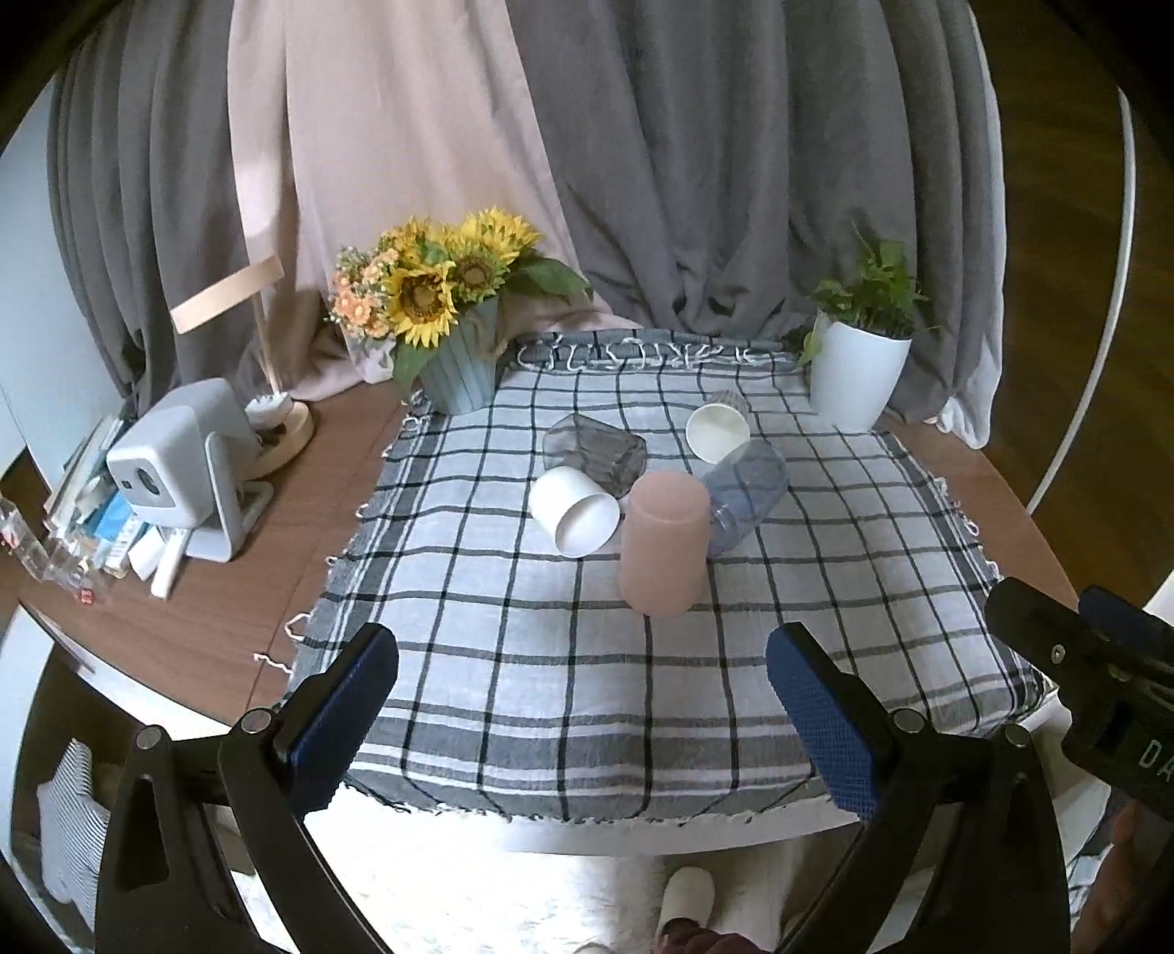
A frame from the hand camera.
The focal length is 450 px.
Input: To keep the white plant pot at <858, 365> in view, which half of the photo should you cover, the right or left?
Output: left
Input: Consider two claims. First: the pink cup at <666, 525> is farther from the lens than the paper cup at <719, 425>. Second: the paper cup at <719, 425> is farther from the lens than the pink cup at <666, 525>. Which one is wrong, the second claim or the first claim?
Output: the first claim
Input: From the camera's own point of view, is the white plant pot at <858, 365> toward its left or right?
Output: right
